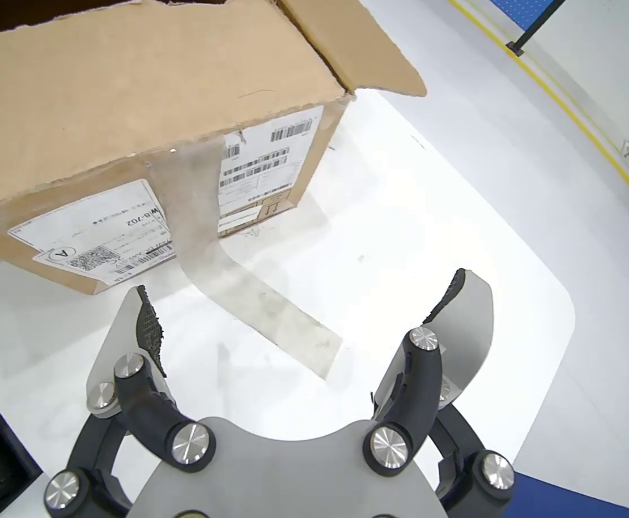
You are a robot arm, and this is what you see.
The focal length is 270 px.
| the surface at 557,243 range from camera | 148 cm |
| farther of the surface at 531,211 and the surface at 123,54 | The surface at 531,211 |
| measured depth of the surface at 560,57 | 189 cm |
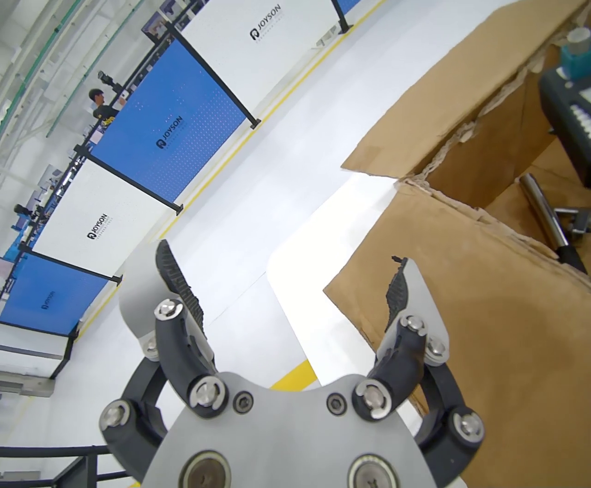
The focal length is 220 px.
| the surface at 247,102 range from camera | 238 cm |
| farther of the surface at 177,92 and the surface at 426,76 | The surface at 177,92 |
| measured depth of the surface at 188,23 | 182 cm |
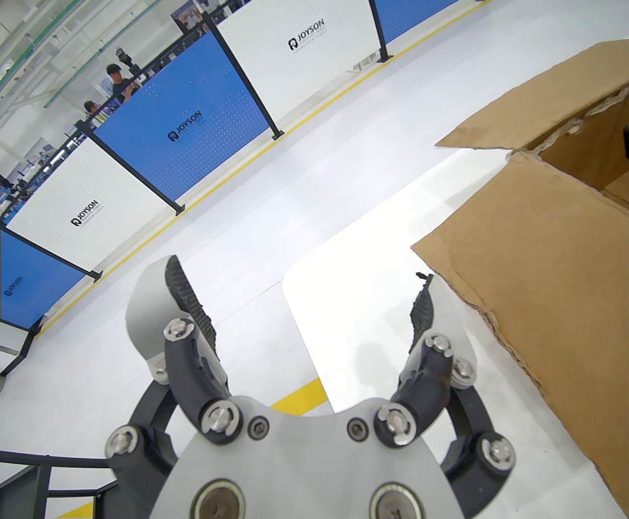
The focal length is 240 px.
| the surface at 248,14 range from camera | 186 cm |
| farther of the surface at 415,446 and the surface at 239,174 | The surface at 239,174 |
| measured depth of the surface at 62,226 | 238 cm |
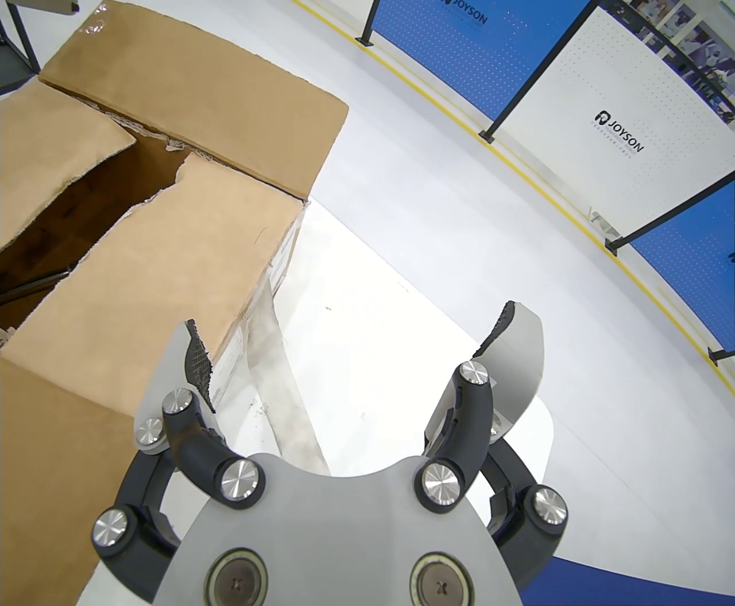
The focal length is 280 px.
| the surface at 455,90 range from camera | 219 cm |
| farther of the surface at 447,306 and the surface at 192,272 | The surface at 447,306 |
| measured depth of the surface at 215,135 | 27 cm |
